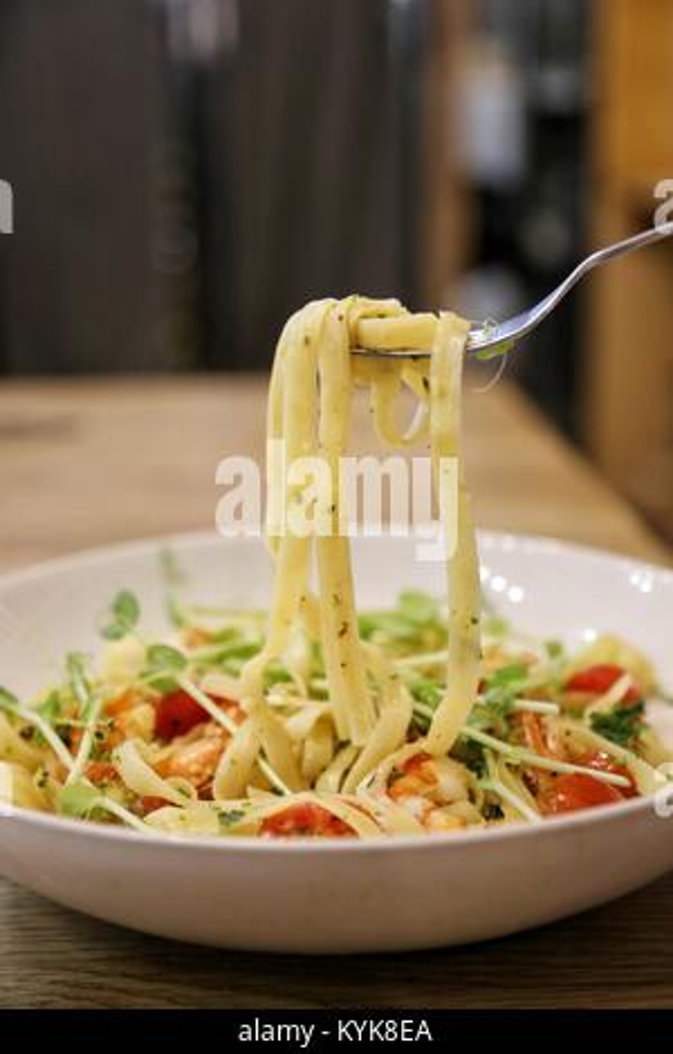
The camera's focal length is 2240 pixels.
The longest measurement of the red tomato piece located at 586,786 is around 2.7 cm.
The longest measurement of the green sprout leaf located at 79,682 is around 2.2 cm.
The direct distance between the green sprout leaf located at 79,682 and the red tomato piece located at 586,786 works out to 17.6 cm.
